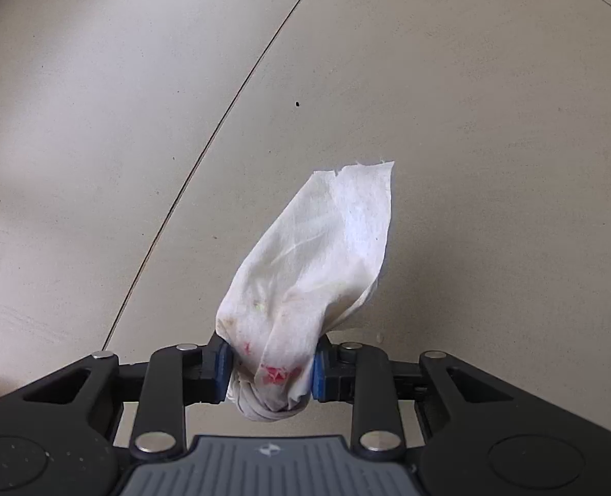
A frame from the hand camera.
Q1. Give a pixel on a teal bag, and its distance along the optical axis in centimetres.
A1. I don't see the teal bag anywhere in the frame.

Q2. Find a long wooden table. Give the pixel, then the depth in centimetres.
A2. I don't see any long wooden table in this image.

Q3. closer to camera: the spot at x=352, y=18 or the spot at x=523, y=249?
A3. That's the spot at x=523, y=249.

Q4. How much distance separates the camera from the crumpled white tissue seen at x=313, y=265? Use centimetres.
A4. Maybe 12.6 cm.

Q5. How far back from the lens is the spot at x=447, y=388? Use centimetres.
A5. I'd estimate 8.0 cm.

